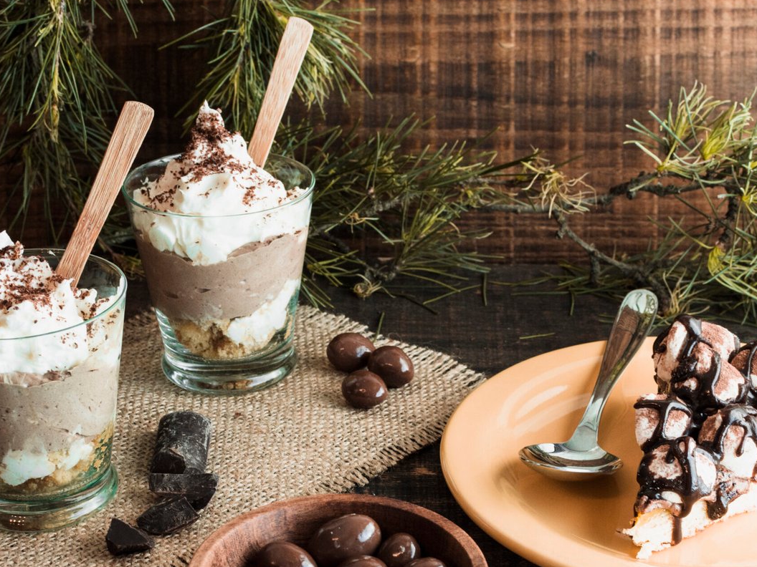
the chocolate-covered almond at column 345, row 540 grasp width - 1.6 cm
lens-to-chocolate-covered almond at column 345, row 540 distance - 60.2 cm
